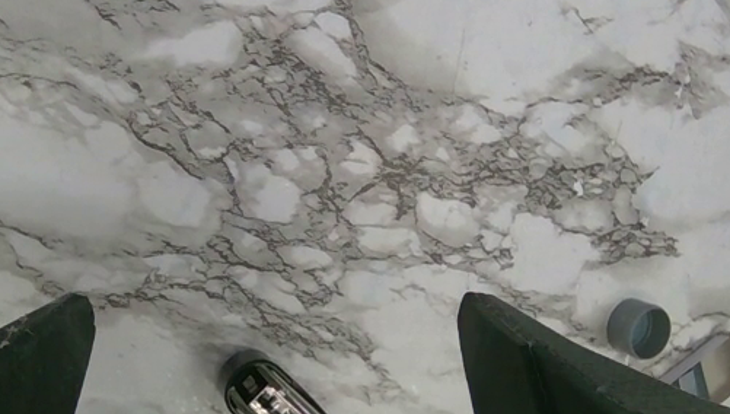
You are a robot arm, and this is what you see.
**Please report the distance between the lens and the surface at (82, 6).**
It's 23.7 cm away.

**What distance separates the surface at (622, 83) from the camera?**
About 35.8 cm from the camera.

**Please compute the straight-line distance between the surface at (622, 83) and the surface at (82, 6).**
Approximately 27.7 cm.

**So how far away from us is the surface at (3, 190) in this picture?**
23.3 cm from the camera.

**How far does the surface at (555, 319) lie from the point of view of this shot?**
Roughly 36.0 cm.

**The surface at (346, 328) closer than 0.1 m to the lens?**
No.

